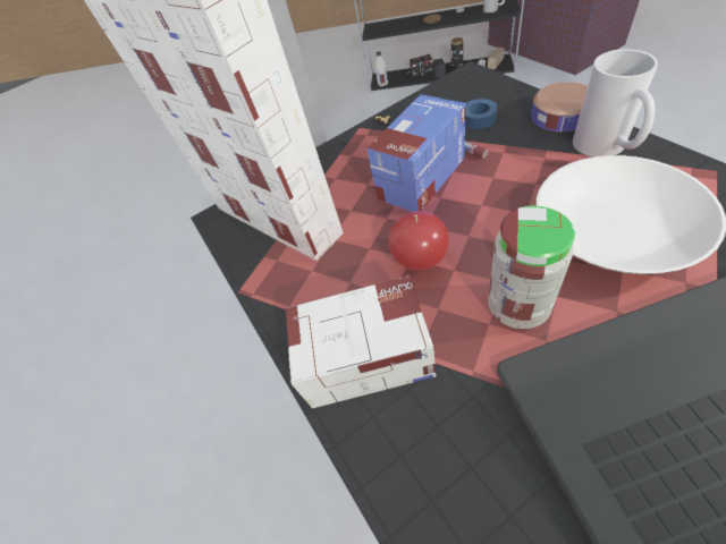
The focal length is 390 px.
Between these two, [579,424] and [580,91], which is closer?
[579,424]

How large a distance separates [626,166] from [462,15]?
203.0cm

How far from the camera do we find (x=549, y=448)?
0.33m

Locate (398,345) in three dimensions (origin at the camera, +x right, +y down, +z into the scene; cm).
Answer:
(3.2, 6.5, 34.9)

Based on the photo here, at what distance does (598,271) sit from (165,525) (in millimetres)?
1307

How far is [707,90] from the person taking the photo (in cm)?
182.7

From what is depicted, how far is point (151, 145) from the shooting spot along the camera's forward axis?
246.0 cm

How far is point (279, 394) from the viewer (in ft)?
4.29

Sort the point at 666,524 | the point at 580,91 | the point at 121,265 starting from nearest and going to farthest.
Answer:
the point at 666,524, the point at 580,91, the point at 121,265

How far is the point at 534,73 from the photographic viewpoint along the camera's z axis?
2.17m

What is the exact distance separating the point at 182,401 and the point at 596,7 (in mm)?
2454

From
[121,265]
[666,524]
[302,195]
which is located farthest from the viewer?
[121,265]

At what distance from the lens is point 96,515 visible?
118.5 cm

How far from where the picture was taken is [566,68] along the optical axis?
2101 mm

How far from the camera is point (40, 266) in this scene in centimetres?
194.2

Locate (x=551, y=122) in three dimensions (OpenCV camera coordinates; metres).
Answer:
(0.274, -0.216, 0.571)

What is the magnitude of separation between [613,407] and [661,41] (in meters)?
2.65

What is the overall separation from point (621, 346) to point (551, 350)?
61 mm

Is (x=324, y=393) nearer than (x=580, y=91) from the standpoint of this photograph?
Yes

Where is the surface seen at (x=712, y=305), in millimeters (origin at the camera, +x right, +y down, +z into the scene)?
(333, 32, 376)

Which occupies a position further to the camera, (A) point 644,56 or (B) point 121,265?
(B) point 121,265

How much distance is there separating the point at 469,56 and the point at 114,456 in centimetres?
266.2

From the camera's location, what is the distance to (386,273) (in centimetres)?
48.4
